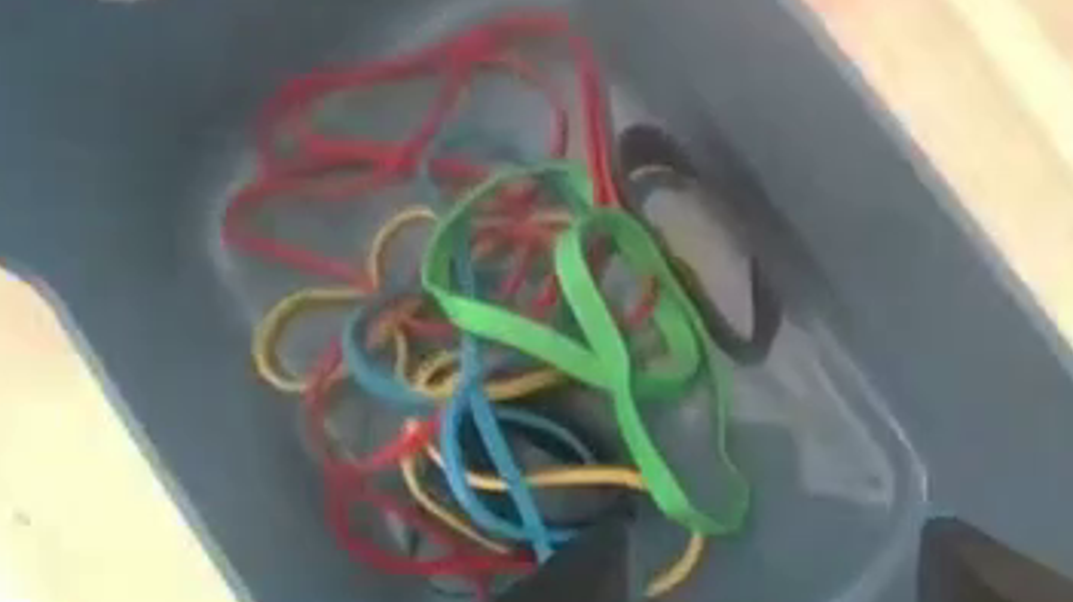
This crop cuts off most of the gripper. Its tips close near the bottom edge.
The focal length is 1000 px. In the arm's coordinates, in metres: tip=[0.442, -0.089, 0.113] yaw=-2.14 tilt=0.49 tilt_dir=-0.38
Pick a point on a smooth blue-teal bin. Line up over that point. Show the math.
Smooth blue-teal bin: at (65, 99)
Spot straight below the gripper: (763, 563)
Gap right in the image ≈ -0.135 m
Gap up in the image ≈ 0.090 m
Image right, in the arm's axes = (cos(yaw), sin(yaw)) = (cos(-2.14), sin(-2.14)) = (-0.539, -0.842)
Image up, in the arm's axes = (-sin(yaw), cos(yaw)) = (0.842, -0.539)
Move = gap right · image right + gap up · image up = -0.135 · (-0.539, -0.842) + 0.090 · (0.842, -0.539) = (0.149, 0.065) m
Target = tip + move = (0.442, -0.089) + (0.149, 0.065) = (0.591, -0.024) m
Distance to move = √(0.149² + 0.065²) = 0.163 m
Lined up before the move (within 0.02 m)? 0.163 ≥ 0.02, so no
